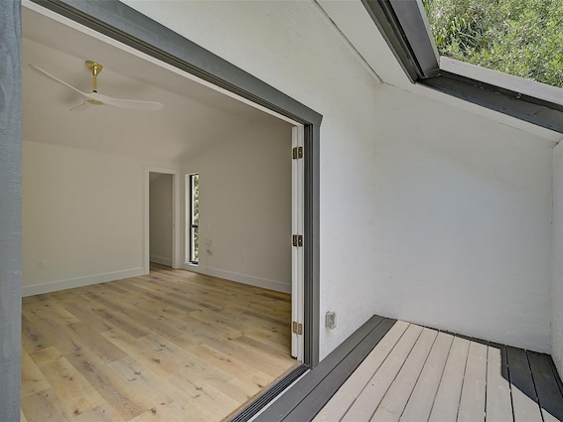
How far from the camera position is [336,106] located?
2.49m

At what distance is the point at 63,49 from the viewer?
7.98ft

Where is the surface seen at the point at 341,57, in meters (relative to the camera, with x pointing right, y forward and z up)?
(0.53, 2.49, 1.37)

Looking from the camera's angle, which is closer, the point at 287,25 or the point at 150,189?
the point at 287,25

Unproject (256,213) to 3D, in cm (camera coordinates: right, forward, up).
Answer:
(-41, 459, -5)

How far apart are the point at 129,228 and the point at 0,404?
15.7 ft

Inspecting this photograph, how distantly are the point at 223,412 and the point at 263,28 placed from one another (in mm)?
2401

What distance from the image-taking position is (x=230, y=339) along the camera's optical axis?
2677mm

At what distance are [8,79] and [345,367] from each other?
8.19 feet

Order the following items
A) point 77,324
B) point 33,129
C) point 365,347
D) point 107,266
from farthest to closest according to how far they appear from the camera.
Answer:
point 107,266 > point 33,129 > point 77,324 > point 365,347

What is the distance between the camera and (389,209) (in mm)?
3171

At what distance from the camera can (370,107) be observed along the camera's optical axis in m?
3.15

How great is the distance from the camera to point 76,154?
14.5ft

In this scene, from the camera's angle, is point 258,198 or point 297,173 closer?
point 297,173

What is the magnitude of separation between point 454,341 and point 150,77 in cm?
411

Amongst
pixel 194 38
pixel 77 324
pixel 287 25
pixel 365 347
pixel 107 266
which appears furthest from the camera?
pixel 107 266

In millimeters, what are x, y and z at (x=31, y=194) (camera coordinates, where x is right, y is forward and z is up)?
(-3585, 3972, 241)

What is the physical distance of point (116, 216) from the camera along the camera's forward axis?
16.2 ft

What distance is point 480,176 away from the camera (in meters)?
2.68

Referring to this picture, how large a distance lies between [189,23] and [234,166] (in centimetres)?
357

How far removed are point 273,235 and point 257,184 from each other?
89cm

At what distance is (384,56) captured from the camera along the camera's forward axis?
245 cm
